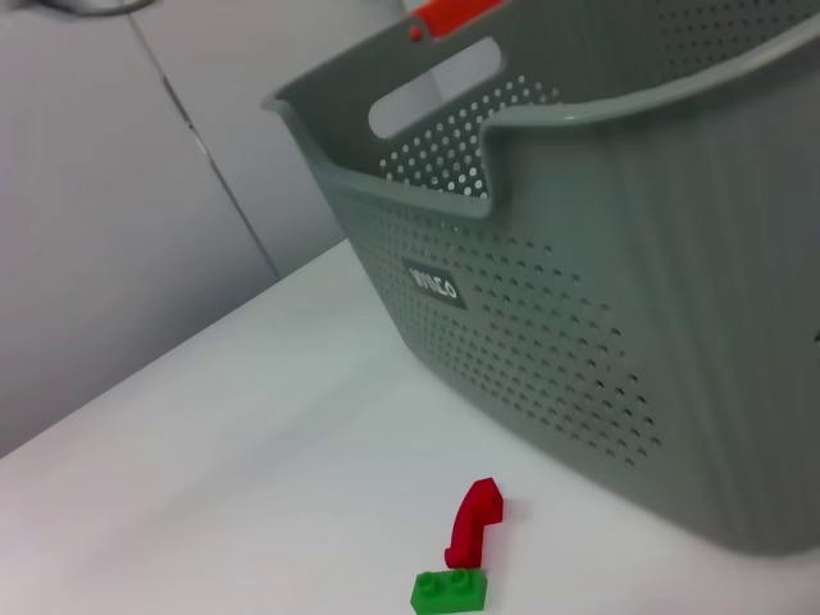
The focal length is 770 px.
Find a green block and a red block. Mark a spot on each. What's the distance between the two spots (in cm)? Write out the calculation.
Green block: at (454, 590), depth ~ 34.5 cm
Red block: at (482, 506), depth ~ 37.5 cm
Difference in the image plane ~ 3.3 cm
Depth difference = 37.5 - 34.5 = 3.0 cm
Distance = sqrt(difference in the image plane**2 + depth difference**2) = sqrt(3.3**2 + 3.0**2) = 4.5 cm
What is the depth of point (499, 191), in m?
0.267
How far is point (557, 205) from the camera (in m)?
0.250
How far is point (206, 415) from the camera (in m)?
0.604
